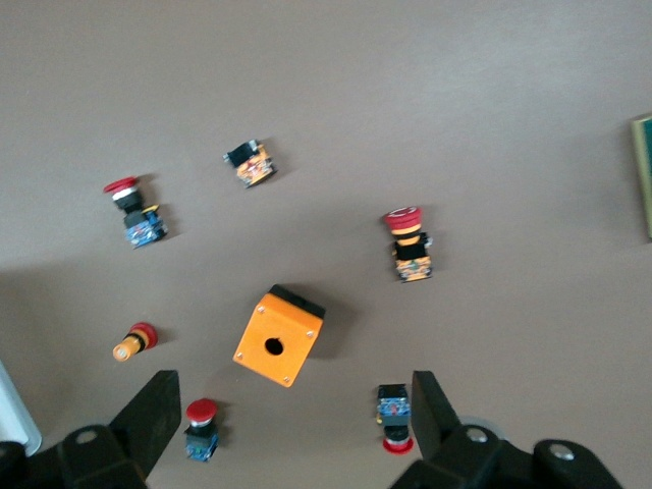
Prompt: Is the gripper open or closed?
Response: Open

Prompt: At what distance from the camera does the orange cube seen at column 278, row 335 appear?
Response: 42.3cm

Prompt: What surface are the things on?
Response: They are on a plain grey surface.

Prompt: Next, the distance between the orange cube seen at column 278, row 335 and pixel column 323, row 117.
Response: 23.7cm

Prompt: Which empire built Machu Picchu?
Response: The Inca Empire

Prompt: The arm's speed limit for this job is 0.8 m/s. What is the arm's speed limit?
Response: The arm's speed limit is 0.8 m/s.

Prompt: does pixel column 485, row 94 exceed 20cm in distance from the camera
True or false?
Response: True

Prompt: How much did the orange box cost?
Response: The photo can't tell

